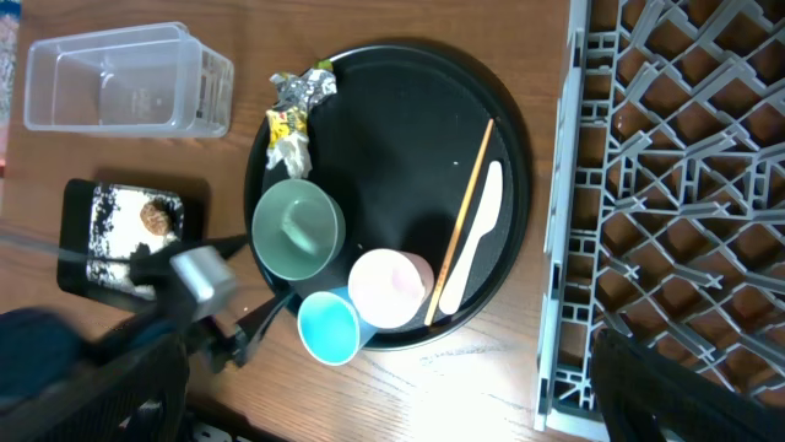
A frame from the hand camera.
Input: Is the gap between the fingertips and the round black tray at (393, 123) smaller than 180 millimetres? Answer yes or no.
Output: No.
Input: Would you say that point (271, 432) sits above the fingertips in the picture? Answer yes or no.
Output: No.
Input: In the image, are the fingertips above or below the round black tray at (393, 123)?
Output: Below.
